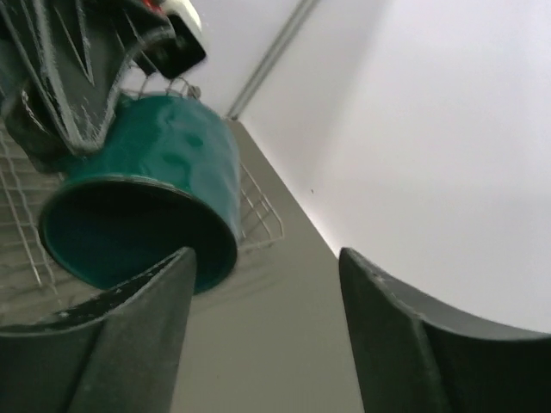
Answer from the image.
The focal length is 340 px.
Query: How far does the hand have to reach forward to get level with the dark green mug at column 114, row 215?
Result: Approximately 3.5 centimetres
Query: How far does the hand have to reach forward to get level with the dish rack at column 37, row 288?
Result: Approximately 10.0 centimetres
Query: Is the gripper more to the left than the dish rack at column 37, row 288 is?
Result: No
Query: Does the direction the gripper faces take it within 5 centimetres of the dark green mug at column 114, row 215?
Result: No
